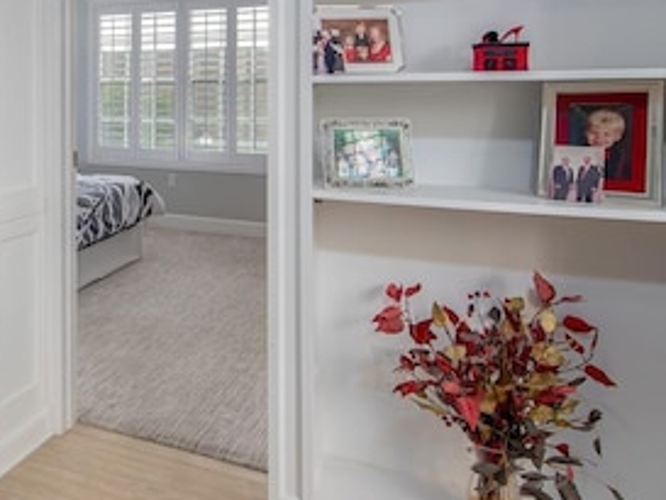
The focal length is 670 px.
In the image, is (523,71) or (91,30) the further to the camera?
(91,30)

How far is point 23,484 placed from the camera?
217cm

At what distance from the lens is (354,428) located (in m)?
2.17

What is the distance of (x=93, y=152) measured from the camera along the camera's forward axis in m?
6.59

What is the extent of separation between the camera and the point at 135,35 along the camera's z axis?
6.28 metres

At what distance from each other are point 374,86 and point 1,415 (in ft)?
5.32

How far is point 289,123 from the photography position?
173 centimetres

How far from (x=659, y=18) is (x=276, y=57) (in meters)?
0.91

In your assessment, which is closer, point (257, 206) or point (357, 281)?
point (357, 281)

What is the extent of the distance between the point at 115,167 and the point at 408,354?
208 inches

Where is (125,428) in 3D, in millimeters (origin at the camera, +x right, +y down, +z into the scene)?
(-807, 676, 2625)

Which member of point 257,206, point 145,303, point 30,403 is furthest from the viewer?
point 257,206

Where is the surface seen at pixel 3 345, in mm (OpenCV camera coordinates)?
(-1114, 335, 2180)

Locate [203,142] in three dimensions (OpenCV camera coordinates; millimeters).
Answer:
(-1253, -1034, 6374)

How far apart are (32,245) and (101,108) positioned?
4636 millimetres

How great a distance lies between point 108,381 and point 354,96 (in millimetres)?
1817

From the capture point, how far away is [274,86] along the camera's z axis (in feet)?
5.65

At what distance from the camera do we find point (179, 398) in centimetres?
291

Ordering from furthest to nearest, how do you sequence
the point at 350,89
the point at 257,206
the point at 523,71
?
1. the point at 257,206
2. the point at 350,89
3. the point at 523,71

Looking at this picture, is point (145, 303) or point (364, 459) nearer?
point (364, 459)

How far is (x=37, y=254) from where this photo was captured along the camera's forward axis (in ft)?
7.66

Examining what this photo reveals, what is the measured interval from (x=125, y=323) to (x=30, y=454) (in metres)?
1.49

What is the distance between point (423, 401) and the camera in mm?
1972
